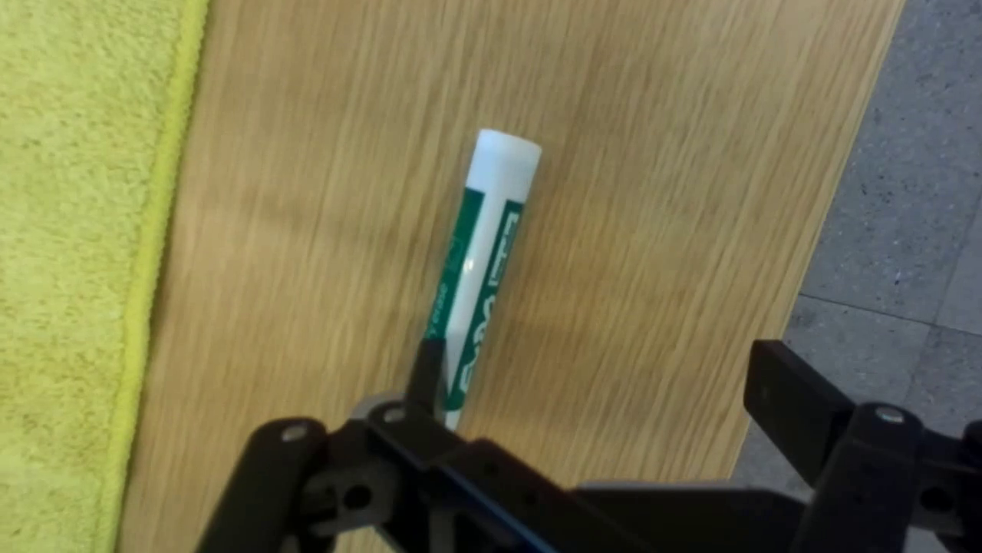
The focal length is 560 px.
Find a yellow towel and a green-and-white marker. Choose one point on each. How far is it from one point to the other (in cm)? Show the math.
Yellow towel: pixel (97, 54), depth: about 15.0 cm
Green-and-white marker: pixel (506, 154), depth: about 15.5 cm
Difference in the image plane: about 11.2 cm
Depth difference = 15.5 - 15.0 = 0.5 cm
Total distance = sqrt(difference in the image plane^2 + depth difference^2) = sqrt(11.2^2 + 0.5^2) = 11.2 cm
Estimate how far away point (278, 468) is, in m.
0.097
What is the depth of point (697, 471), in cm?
19.5
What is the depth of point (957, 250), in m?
1.083
